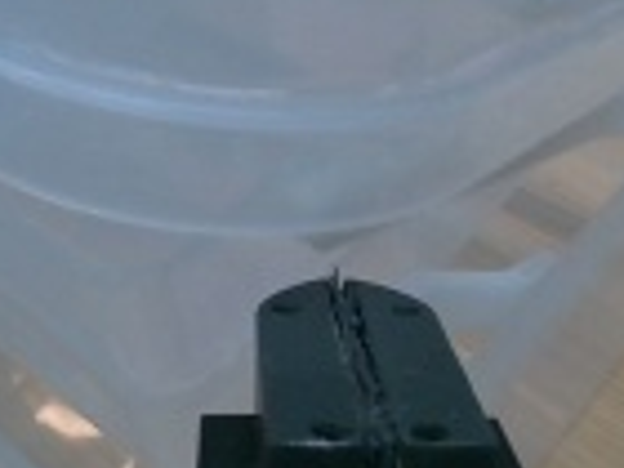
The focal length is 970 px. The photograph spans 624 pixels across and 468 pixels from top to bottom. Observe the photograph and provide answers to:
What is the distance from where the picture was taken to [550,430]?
0.802 ft

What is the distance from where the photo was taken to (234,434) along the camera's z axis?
94 millimetres

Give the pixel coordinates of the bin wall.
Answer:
(251, 211)

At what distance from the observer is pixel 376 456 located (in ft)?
0.267

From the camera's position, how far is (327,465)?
0.081 m

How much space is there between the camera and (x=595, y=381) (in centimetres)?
25.7

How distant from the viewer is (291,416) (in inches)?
3.37

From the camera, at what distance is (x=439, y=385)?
0.093 meters
